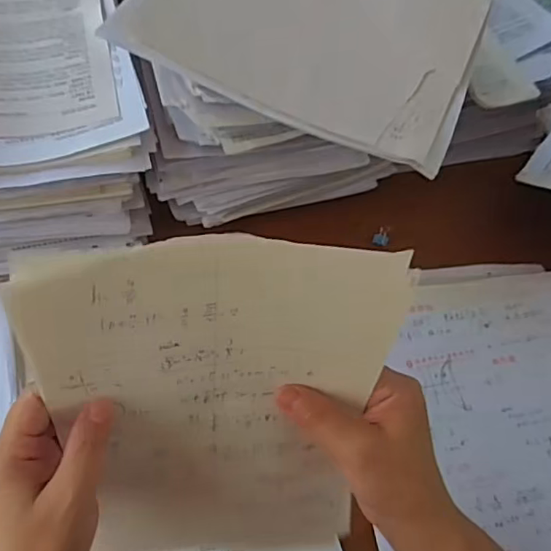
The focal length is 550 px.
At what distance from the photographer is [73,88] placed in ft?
1.668

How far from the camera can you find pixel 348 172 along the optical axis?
1.966 feet

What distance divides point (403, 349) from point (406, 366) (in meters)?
0.019

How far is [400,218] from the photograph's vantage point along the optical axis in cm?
74.0

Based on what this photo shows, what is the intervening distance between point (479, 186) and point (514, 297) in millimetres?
176

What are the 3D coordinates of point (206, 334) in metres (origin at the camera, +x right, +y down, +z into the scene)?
(-0.037, 0.033, 0.288)

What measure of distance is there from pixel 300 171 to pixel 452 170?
23.2cm

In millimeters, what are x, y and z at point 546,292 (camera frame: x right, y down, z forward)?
(258, 24, 576)

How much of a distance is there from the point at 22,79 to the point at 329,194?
1.045ft

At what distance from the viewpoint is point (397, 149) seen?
18.67 inches

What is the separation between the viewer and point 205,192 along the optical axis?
55.3 cm

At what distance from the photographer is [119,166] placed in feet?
1.606

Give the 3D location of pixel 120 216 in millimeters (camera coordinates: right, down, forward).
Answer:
(-149, -52, 530)

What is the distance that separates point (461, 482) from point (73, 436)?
1.041 ft

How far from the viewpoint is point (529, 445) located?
0.474 m

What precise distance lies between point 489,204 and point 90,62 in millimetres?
454

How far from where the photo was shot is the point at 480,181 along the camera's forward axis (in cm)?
69.9

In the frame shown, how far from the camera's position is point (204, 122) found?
1.619 ft
